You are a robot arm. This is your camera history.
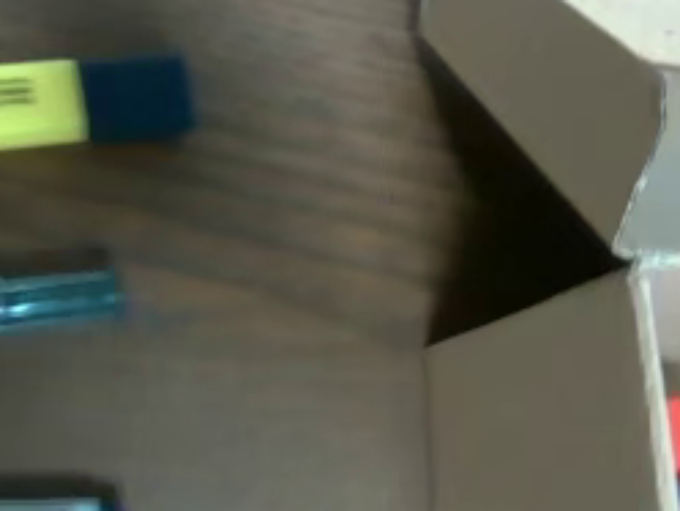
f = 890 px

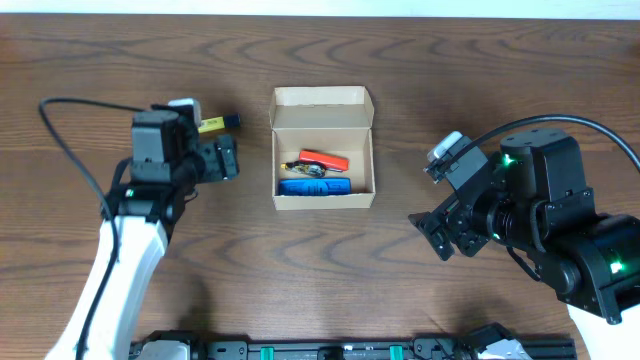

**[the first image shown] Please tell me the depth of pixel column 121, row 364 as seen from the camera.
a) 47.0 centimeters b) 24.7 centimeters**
b

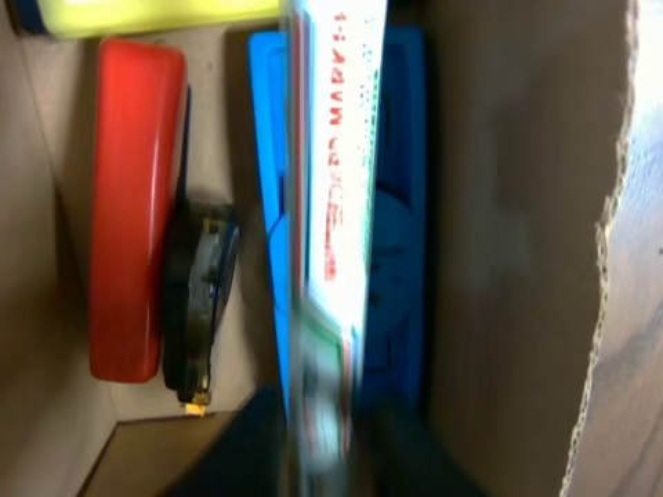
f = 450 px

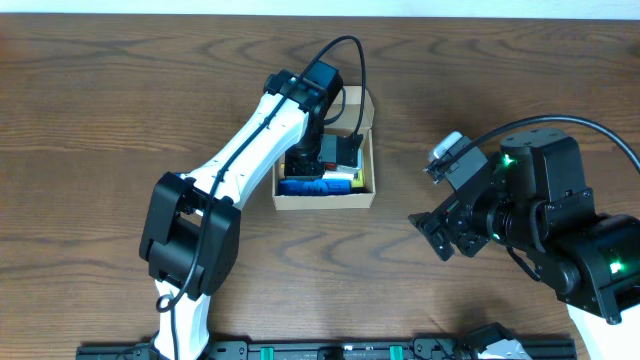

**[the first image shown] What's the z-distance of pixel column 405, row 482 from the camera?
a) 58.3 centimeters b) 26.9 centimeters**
b

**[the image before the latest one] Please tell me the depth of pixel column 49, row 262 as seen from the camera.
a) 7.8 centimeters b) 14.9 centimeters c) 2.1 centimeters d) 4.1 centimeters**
b

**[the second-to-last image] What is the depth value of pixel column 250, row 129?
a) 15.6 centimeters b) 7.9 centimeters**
a

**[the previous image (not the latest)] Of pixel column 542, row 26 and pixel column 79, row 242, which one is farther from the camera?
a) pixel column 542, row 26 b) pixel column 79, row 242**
b

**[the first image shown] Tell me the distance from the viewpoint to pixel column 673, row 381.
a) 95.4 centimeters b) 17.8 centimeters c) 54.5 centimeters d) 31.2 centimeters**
d

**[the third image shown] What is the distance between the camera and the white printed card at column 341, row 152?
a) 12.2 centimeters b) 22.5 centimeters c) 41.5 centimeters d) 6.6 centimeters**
d

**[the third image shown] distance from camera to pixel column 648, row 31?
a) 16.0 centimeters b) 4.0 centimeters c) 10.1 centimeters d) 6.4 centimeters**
a

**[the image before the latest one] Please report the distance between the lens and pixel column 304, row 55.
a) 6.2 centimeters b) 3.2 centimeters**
a

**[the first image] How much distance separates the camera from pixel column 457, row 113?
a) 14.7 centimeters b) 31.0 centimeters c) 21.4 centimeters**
b

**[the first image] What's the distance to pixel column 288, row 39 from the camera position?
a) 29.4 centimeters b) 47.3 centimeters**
a

